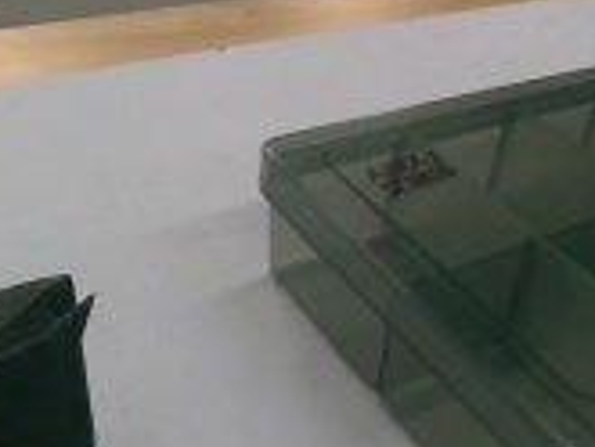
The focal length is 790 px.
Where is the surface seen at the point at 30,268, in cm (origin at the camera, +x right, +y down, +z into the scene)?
(-8.1, 1.5, 25.1)

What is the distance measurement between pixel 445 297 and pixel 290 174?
0.060m

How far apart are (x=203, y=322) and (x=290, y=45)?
0.203m

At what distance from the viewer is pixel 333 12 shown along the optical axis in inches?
19.45

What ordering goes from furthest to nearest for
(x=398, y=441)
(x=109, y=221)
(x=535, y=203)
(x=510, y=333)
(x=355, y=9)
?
(x=355, y=9) > (x=109, y=221) > (x=535, y=203) > (x=398, y=441) > (x=510, y=333)

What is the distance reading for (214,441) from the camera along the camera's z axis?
7.87 inches

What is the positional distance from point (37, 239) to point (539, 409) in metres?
0.174

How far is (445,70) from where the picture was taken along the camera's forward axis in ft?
1.287

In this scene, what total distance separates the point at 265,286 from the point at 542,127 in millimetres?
108

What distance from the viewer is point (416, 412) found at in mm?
195

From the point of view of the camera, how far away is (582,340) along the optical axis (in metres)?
0.173

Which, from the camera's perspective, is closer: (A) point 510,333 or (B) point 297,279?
(A) point 510,333

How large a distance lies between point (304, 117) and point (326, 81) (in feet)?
0.122

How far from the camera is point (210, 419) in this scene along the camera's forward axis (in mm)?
205

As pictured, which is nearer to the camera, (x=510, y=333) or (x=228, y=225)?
(x=510, y=333)

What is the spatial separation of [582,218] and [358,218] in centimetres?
6.8

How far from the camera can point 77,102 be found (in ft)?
1.105

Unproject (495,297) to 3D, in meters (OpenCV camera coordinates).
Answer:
(0.048, 0.018, 0.185)

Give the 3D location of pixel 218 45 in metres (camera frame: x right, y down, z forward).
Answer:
(-0.041, -0.097, 0.446)

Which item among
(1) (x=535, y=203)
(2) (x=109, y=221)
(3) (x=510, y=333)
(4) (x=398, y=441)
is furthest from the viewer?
(2) (x=109, y=221)

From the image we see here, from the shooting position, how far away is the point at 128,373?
21.8cm

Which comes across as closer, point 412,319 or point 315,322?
point 412,319

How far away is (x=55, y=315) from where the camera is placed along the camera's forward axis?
89 millimetres
